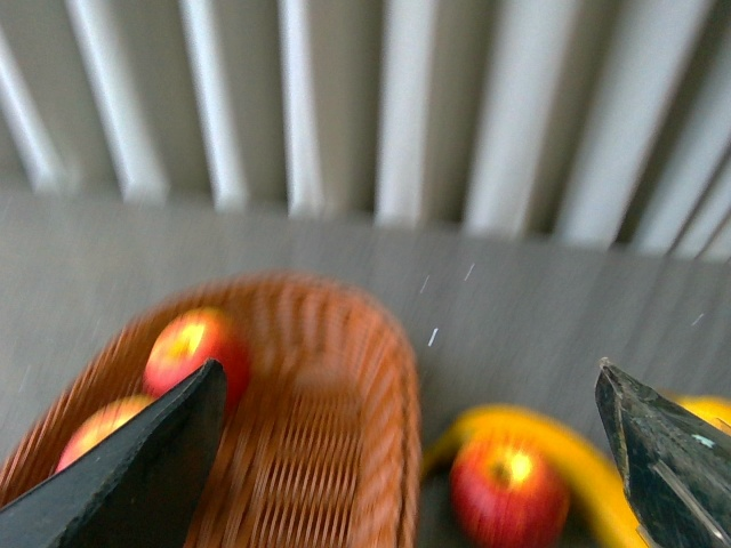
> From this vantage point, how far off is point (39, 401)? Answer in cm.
36.4 centimeters
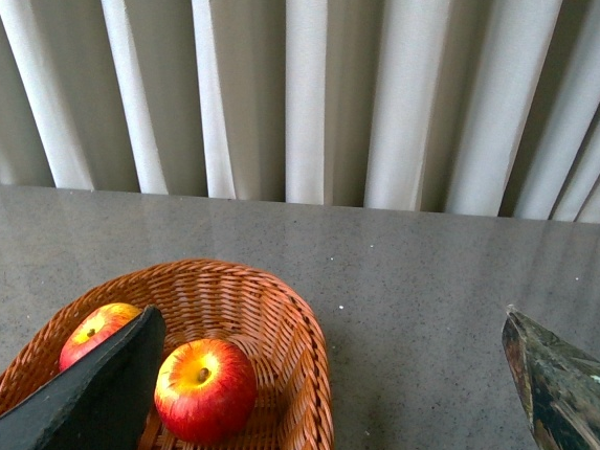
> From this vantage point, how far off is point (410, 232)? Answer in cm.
61.2 centimeters
